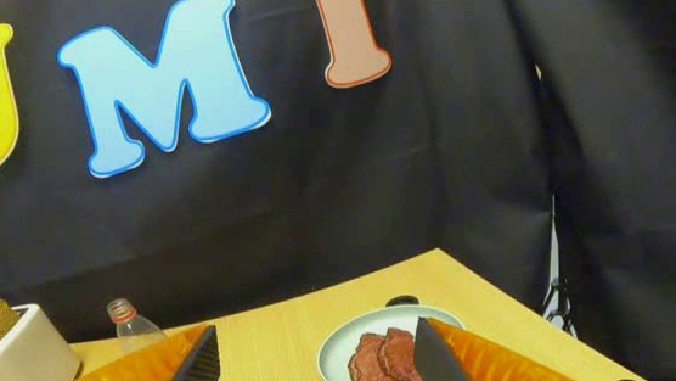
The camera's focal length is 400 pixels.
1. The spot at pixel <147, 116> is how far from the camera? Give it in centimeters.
Its depth is about 61.6 centimeters.
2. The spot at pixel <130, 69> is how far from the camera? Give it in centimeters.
Its depth is about 59.3 centimeters.
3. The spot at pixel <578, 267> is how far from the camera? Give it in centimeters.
Its depth is about 67.7 centimeters.
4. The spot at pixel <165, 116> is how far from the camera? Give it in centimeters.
Its depth is about 62.5 centimeters.
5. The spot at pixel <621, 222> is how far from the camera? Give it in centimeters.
Its depth is about 55.5 centimeters.
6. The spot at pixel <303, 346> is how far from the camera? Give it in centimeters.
Its depth is about 54.5 centimeters.
